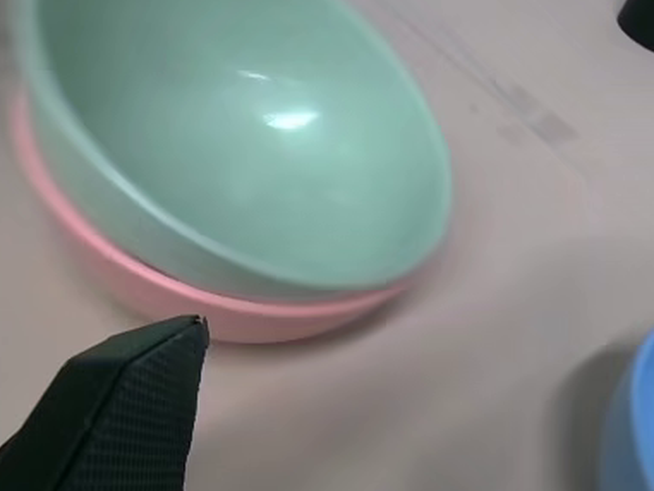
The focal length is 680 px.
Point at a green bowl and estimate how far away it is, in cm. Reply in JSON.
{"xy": [236, 129], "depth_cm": 26.4}
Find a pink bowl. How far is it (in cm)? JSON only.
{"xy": [155, 296], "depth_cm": 18.1}
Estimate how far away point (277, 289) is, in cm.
17.7
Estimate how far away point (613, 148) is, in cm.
40.3
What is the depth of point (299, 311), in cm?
18.9
